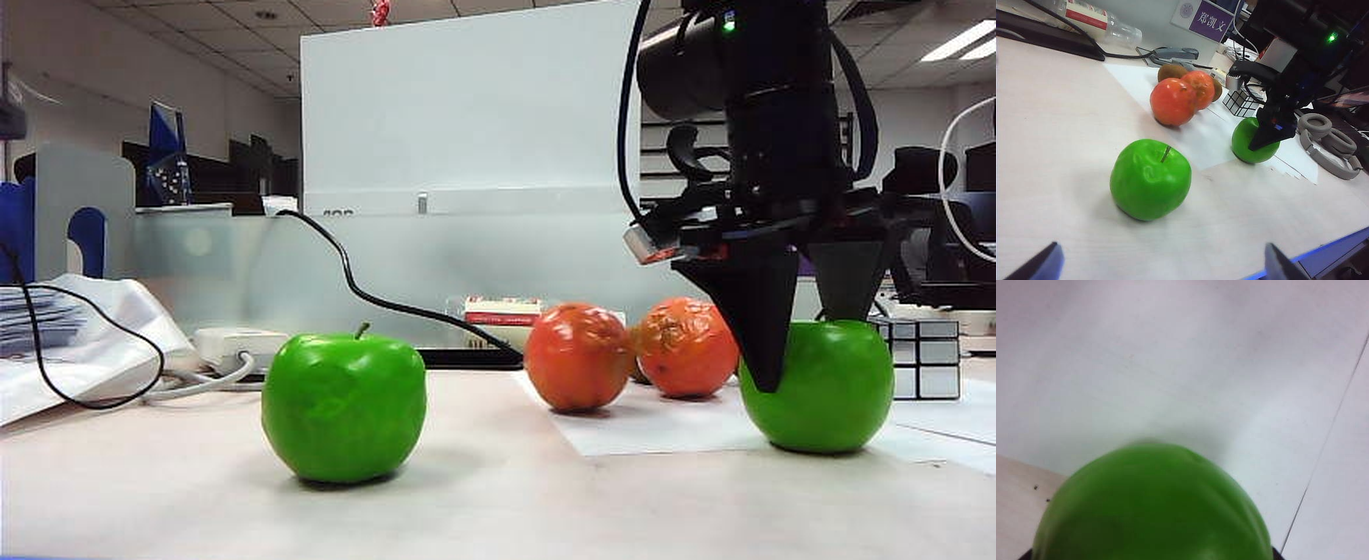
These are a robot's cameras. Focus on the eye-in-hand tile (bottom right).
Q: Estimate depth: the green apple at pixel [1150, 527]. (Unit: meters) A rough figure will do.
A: 0.07
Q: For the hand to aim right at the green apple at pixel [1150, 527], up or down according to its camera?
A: up
